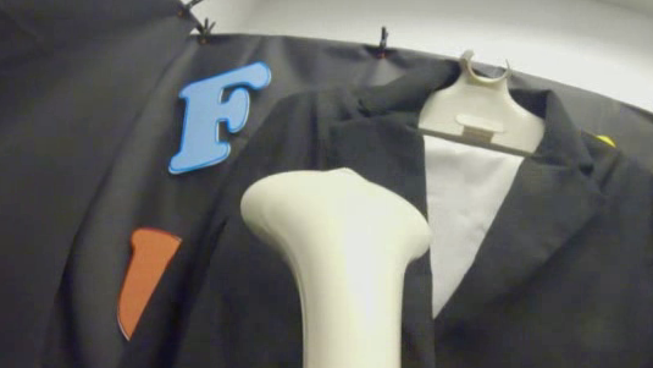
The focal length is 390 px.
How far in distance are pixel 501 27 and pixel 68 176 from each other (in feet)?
6.029

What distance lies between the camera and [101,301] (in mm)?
728

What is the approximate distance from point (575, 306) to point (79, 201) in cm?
89.6

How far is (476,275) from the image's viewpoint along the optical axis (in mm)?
233

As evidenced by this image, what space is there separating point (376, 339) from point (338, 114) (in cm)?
26.7

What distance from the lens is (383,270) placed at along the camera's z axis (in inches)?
5.48

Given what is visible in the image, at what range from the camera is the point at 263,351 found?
227 millimetres

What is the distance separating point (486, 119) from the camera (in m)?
0.345

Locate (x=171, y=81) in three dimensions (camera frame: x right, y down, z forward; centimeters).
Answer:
(-44.2, -34.5, 102.8)

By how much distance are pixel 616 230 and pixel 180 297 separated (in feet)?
1.167

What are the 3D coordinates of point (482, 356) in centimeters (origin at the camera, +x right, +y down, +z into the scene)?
(9.9, 12.4, 21.4)

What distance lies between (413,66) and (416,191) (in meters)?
0.823

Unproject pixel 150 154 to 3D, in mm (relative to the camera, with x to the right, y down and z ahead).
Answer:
(-442, -95, 920)

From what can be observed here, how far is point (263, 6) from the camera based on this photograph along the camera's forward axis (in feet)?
7.228

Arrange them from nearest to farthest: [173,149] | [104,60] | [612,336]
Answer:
[612,336] → [104,60] → [173,149]

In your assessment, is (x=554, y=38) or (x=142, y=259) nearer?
(x=142, y=259)

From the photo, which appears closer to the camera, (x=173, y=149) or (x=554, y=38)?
(x=173, y=149)

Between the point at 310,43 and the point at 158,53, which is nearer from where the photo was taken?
the point at 158,53

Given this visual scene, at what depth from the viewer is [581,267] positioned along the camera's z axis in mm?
242

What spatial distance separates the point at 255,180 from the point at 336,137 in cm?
7.6

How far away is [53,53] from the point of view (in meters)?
0.630

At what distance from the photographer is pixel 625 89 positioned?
2.803 feet

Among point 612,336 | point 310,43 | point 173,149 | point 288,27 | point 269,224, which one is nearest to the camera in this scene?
point 269,224
